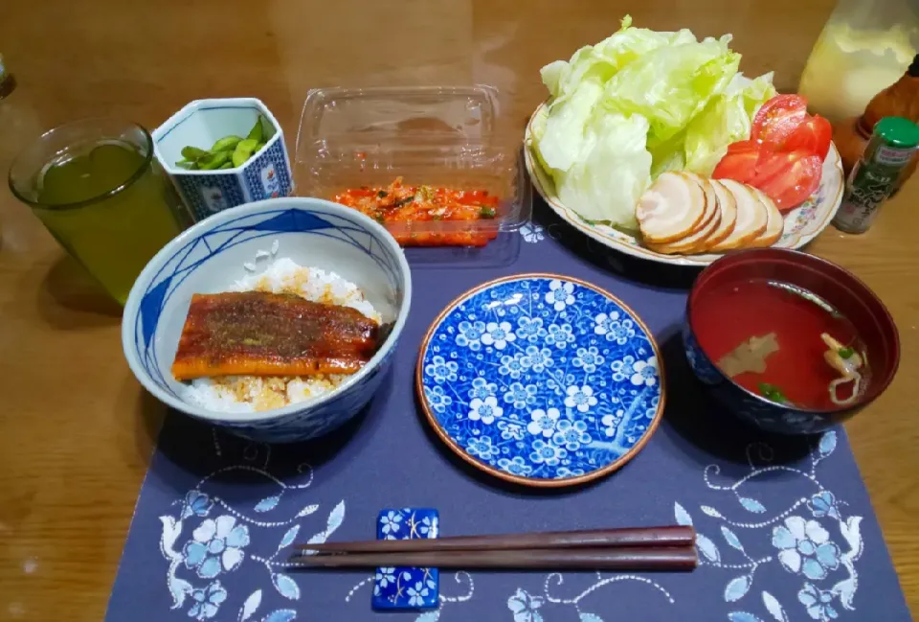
Which is nearer to the camera, would you say: the white serving plate with floral rim near (633, 245) or the wooden chopstick near (518, 558)? The wooden chopstick.
In terms of distance to the camera, which is greater: the clear plastic container or the red lacquer soup bowl near (817, 292)? The clear plastic container.
What distance separates point (155, 535) from the camera? 47.5 cm.
the depth at point (863, 331)? 50.0 cm.
Let me check the distance from the white serving plate with floral rim near (633, 245) to the blue and white floral plate near (542, 380). 11.1 cm.
Please tell me the depth of the blue and white ceramic bowl near (225, 266) as seen from the camera. 53.8 cm.
What is the distance between the camera and point (814, 355)? 50.8 cm.
